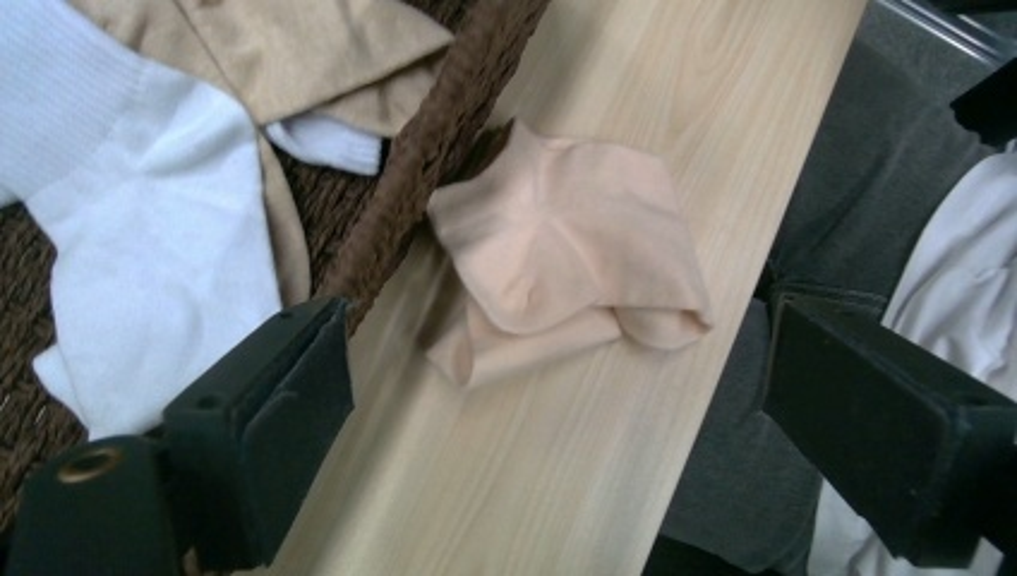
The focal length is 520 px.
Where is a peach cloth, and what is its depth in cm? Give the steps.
Position in the image: (564, 253)
Edge pixels: (531, 130), (573, 354)
Apparent size = sqrt((573 - 531)^2 + (354 - 130)^2) = 228 px
True size ≈ 10.4 cm
Depth = focal length * true size / apparent size = 520 * 10.4 / 228 = 23.7 cm
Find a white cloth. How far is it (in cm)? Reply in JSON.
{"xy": [147, 241], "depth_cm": 19.2}
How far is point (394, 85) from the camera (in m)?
0.214
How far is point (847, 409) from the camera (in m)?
0.076
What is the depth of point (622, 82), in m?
0.260
